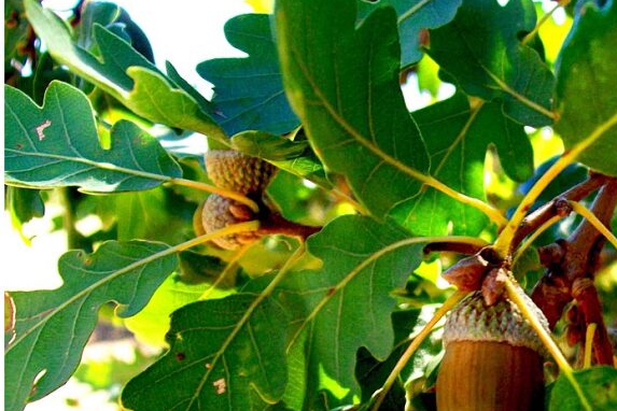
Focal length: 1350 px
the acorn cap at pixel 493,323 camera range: 20 centimetres
